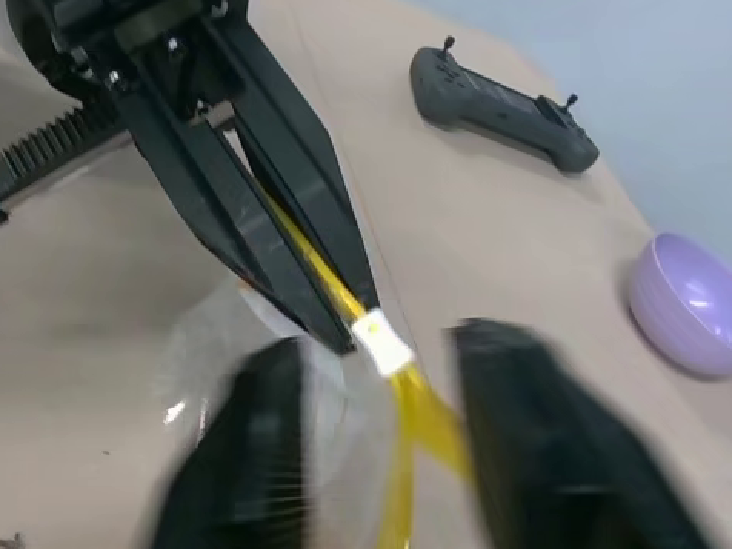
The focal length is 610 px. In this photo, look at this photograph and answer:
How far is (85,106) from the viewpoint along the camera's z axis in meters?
0.142

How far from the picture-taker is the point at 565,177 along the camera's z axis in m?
0.641

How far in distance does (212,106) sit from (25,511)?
155 mm

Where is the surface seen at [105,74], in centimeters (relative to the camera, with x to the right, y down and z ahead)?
(-5.6, -4.3, 12.9)

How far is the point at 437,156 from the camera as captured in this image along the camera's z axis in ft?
1.712

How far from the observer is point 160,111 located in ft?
0.431

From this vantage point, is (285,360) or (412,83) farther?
(412,83)

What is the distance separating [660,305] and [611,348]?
48 millimetres

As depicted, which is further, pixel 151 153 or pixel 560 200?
pixel 560 200

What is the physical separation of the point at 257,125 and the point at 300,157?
1.2 centimetres

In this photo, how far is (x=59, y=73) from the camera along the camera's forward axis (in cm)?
14.3

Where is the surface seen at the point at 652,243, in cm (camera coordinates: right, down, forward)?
(22.0, -2.3, 48.3)

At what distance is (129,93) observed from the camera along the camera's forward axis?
13.1cm

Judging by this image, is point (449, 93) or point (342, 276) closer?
point (342, 276)

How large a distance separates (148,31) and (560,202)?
530 millimetres

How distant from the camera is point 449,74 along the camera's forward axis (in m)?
0.551

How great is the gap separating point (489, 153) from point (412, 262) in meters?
0.225

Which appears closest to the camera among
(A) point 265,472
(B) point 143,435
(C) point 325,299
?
(A) point 265,472

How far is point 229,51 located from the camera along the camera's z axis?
0.437 ft

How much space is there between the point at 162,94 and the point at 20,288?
0.156 m

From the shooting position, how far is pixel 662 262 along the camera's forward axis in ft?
1.660

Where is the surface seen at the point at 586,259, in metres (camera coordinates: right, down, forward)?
(0.196, -0.014, 0.558)

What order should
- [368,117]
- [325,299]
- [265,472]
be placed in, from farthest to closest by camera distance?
[368,117] → [325,299] → [265,472]
